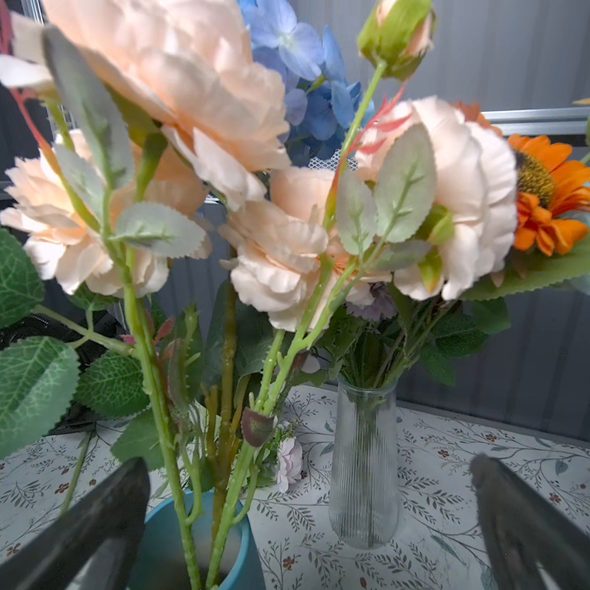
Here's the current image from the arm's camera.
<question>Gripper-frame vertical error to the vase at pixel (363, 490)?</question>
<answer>268 mm down</answer>
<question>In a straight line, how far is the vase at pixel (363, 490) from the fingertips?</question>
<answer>325 mm</answer>
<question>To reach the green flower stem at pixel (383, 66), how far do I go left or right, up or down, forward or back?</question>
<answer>23 mm right, 102 mm up and 84 mm forward</answer>
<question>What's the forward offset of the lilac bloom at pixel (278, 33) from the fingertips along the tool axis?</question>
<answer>118 mm</answer>
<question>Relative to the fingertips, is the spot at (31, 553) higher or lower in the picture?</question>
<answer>lower</answer>
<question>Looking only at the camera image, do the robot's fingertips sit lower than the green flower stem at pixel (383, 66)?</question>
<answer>yes</answer>
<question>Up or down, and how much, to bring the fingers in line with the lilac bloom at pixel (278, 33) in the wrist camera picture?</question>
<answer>118 mm up</answer>
